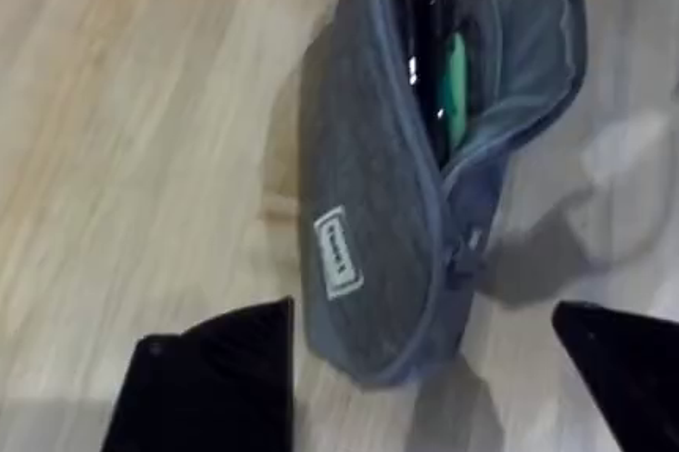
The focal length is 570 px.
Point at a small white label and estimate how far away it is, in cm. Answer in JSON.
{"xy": [344, 279], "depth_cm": 25.5}
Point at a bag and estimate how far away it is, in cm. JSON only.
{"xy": [397, 213], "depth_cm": 23.1}
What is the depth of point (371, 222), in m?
0.242
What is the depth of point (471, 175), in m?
0.241
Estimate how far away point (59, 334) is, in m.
0.259
